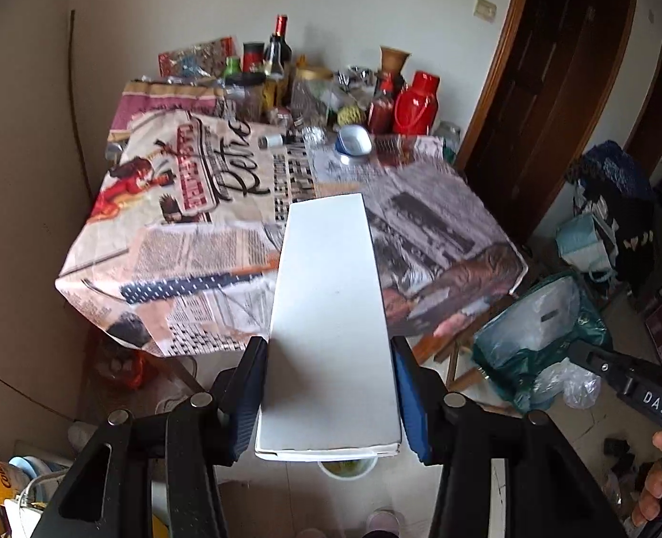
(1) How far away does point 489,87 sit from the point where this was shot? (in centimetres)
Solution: About 87.2 cm.
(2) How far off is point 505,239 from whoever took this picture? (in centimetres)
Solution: 49.3 cm, roughly.
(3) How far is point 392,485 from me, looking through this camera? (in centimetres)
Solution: The camera is 78.2 cm from point 392,485.
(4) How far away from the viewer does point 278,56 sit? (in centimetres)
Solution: 59.5 cm from the camera.
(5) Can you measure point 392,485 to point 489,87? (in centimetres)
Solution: Just about 151.2 cm.
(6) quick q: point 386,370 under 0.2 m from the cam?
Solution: yes
